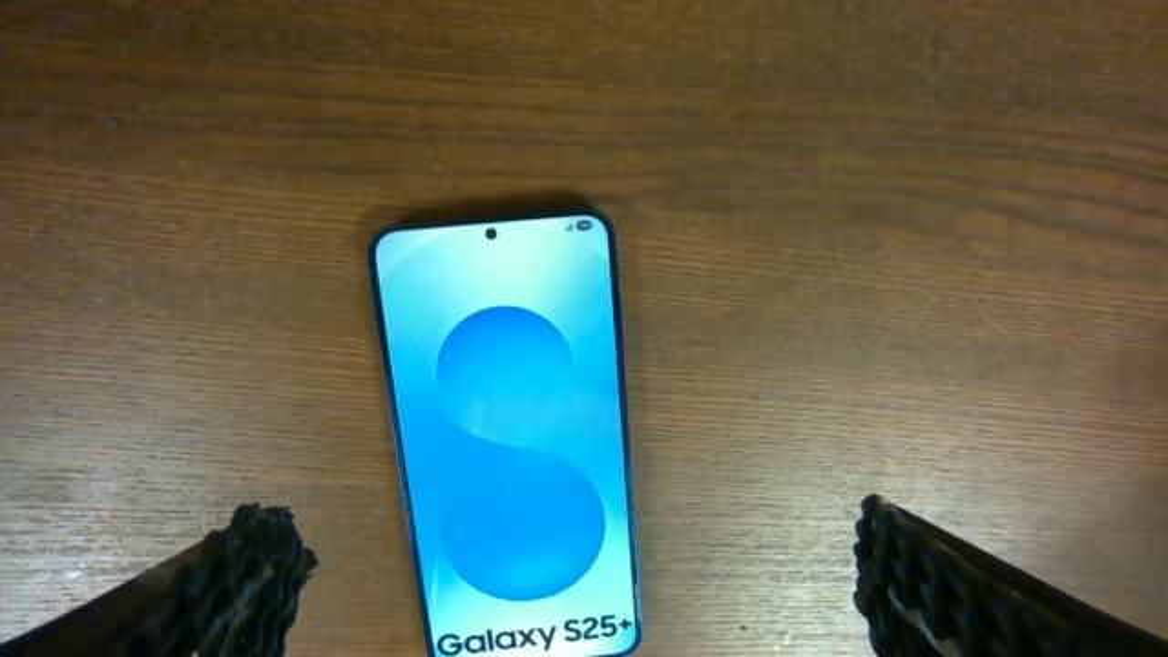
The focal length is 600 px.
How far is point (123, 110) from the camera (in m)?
0.175
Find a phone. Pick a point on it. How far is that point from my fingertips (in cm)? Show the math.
Where the fingertips would meet: at (579, 539), depth: about 9.5 cm
Phone: at (497, 294), depth: about 18.5 cm
Ahead = object depth - fingertip depth = 18.5 - 9.5 = 9.0 cm
Right of the fingertips: about -2.7 cm
Down from the fingertips: about -4.4 cm
Straight-line distance = sqrt(ahead^2 + right^2 + down^2) = sqrt(9.0^2 + (-2.7)^2 + (-4.4)^2) = 10.4 cm
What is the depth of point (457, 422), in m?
0.192
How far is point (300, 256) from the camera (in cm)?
18.7
